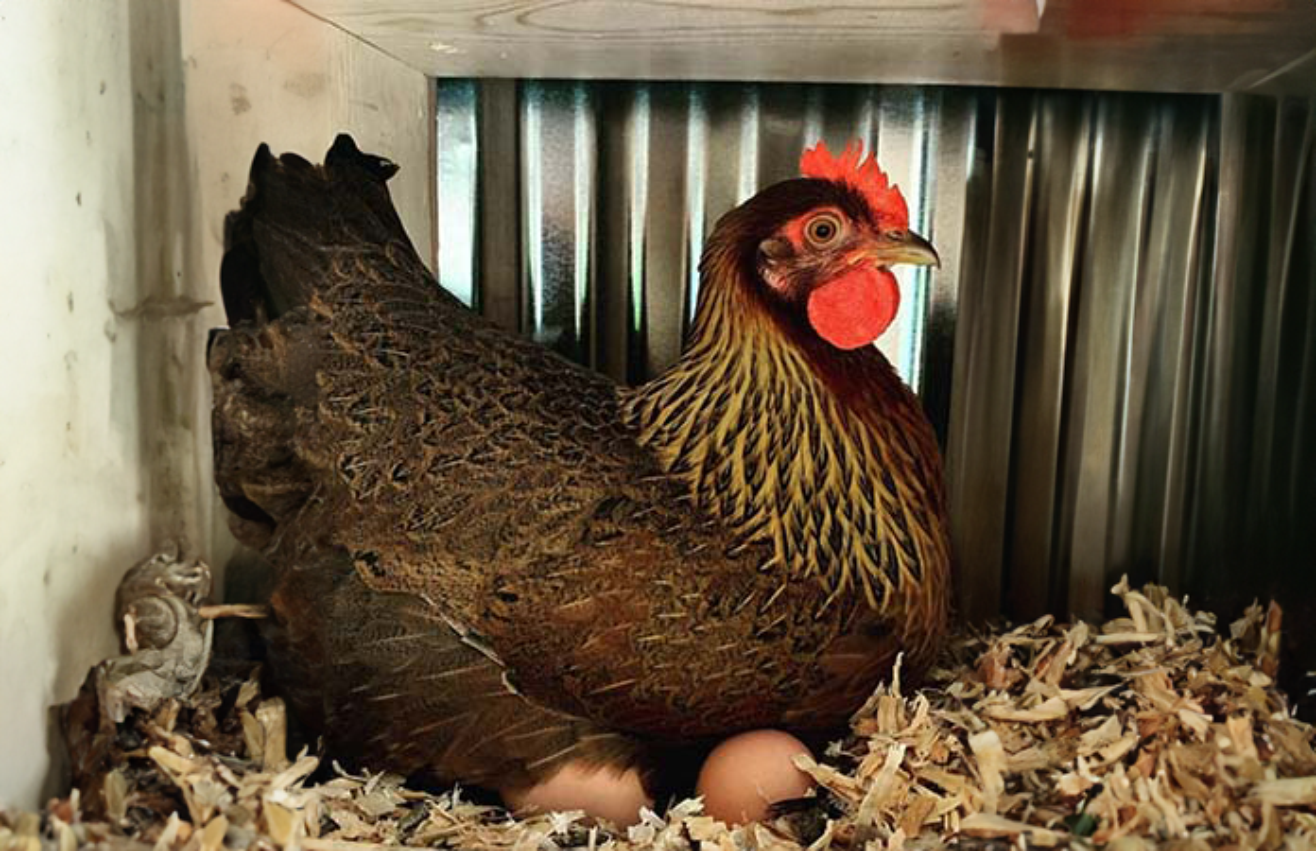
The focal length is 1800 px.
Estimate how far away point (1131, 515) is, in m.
0.808
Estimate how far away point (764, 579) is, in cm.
67.9
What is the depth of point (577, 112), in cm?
78.7
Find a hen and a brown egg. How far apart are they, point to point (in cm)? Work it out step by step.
Hen: at (573, 488), depth ≈ 68.6 cm
Brown egg: at (585, 795), depth ≈ 68.8 cm
Difference across the image ≈ 11.7 cm
Depth difference = 68.8 − 68.6 = 0.2 cm
Straight-line distance = √(difference across the image² + depth difference²) = √(11.7² + 0.2²) = 11.7 cm
